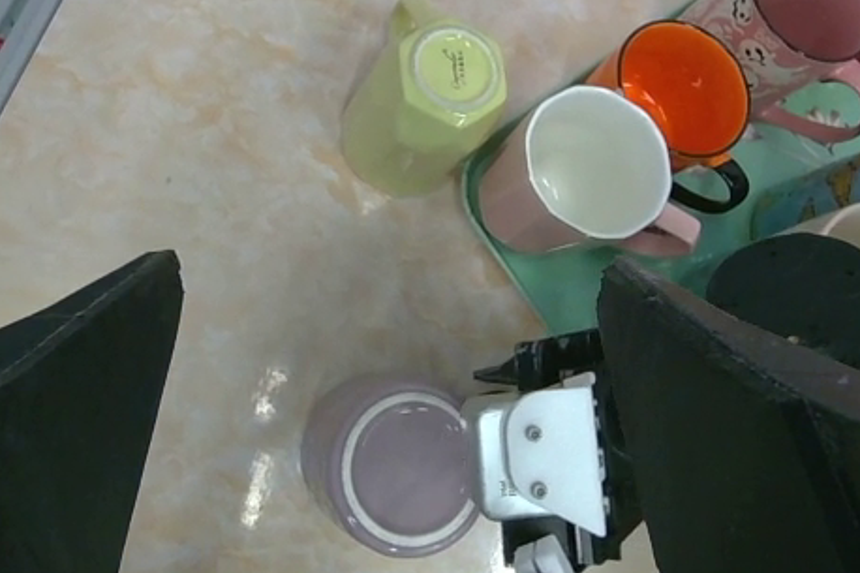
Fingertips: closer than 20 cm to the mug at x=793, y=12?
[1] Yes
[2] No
[2]

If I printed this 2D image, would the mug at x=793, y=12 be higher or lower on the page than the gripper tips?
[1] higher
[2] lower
[1]

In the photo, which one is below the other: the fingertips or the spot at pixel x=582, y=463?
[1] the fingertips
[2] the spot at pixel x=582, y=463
[2]

